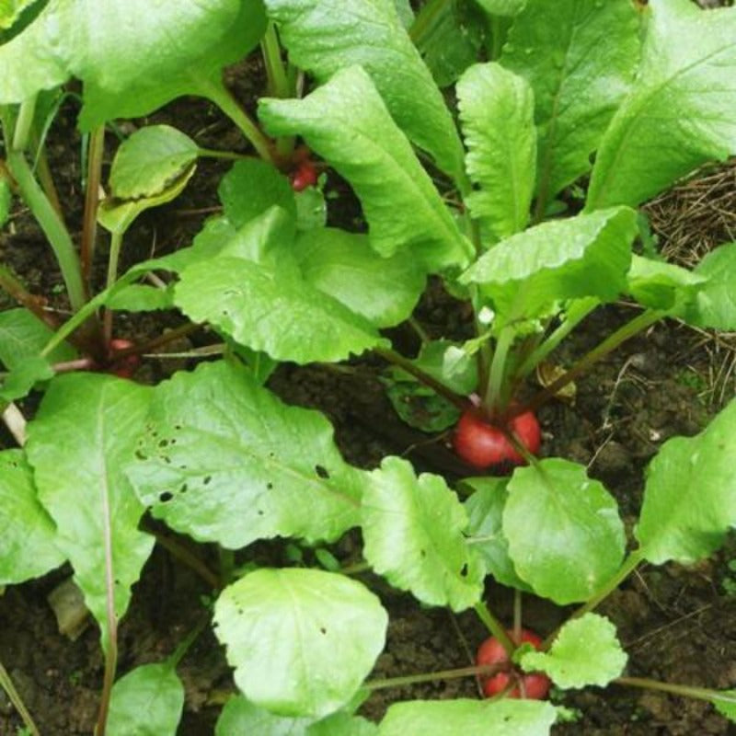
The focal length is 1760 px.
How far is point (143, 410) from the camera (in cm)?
60.1
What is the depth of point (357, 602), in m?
0.55
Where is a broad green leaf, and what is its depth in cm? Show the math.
Location: (92, 482)
Edge pixels: (79, 373), (107, 644)
Apparent size = √((107 − 79)² + (644 − 373)²) = 272 px
True size ≈ 9.2 cm
Depth = focal length × true size / apparent size = 1760 × 9.2 / 272 = 59.5 cm
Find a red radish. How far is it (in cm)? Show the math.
Location: (495, 440)
Edge pixels: (453, 442), (541, 436)
Apparent size = √((541 − 453)² + (442 − 436)²) = 88 px
True size ≈ 3.3 cm
Depth = focal length × true size / apparent size = 1760 × 3.3 / 88 = 66.0 cm
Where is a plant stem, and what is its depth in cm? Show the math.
Location: (50, 228)
Edge pixels: (13, 151), (83, 304)
Apparent size = √((83 − 13)² + (304 − 151)²) = 168 px
True size ≈ 6.0 cm
Depth = focal length × true size / apparent size = 1760 × 6.0 / 168 = 62.9 cm
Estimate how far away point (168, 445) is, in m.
0.58
